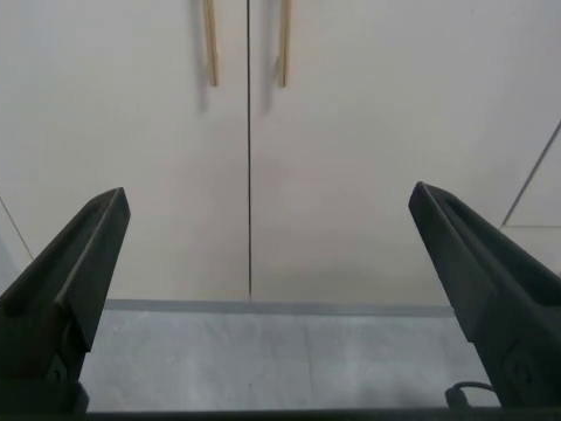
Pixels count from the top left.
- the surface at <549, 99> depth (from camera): 48.9 centimeters
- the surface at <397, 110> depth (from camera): 48.9 centimeters
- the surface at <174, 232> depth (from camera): 59.6 centimeters
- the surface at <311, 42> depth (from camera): 43.0 centimeters
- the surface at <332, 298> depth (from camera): 72.5 centimeters
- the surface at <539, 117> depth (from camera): 50.4 centimeters
